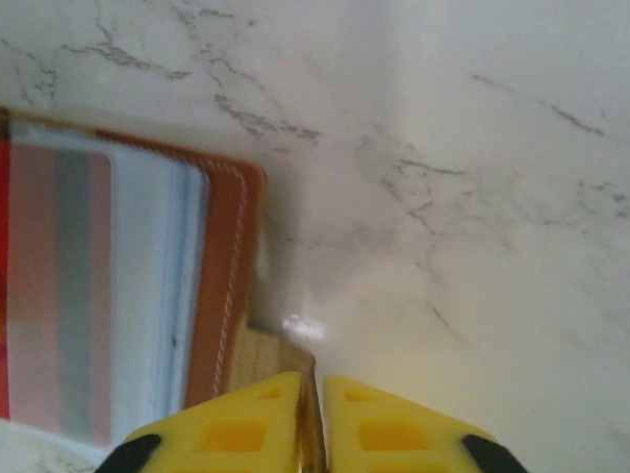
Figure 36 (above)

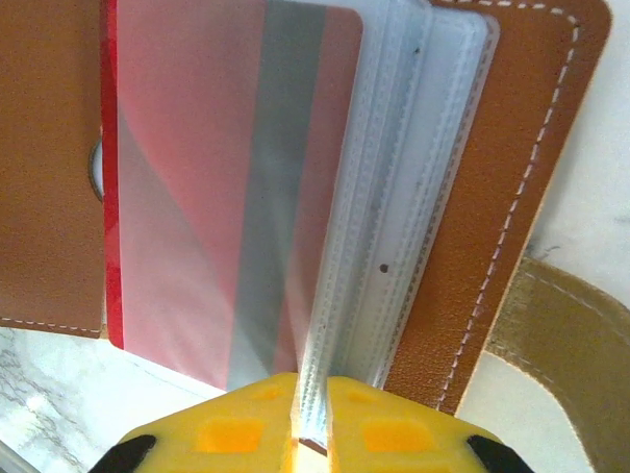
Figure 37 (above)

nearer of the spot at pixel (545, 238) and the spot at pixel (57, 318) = the spot at pixel (545, 238)
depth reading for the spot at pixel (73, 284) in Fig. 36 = 12 cm
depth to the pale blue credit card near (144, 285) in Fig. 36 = 11 cm
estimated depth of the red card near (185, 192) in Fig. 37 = 9 cm
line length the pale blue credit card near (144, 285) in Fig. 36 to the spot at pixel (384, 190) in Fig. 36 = 7 cm
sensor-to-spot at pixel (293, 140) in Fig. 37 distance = 7 cm
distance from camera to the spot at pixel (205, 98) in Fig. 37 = 8 cm
